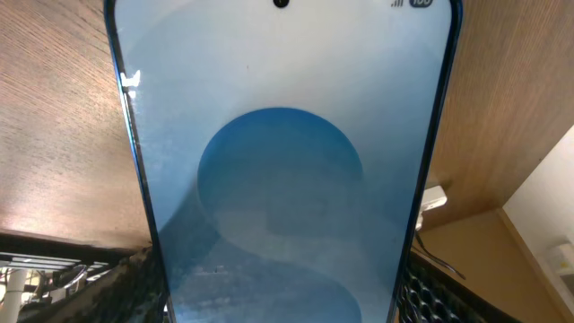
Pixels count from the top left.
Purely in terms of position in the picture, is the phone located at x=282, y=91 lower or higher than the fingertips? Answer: Higher.
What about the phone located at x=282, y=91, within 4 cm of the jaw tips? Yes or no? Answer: No.
